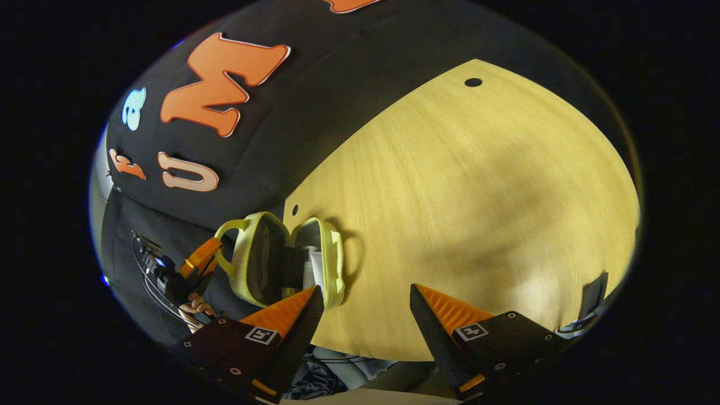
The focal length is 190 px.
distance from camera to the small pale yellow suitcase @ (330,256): 417 mm
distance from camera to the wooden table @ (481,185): 279 mm
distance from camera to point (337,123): 539 mm
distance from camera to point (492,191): 261 mm
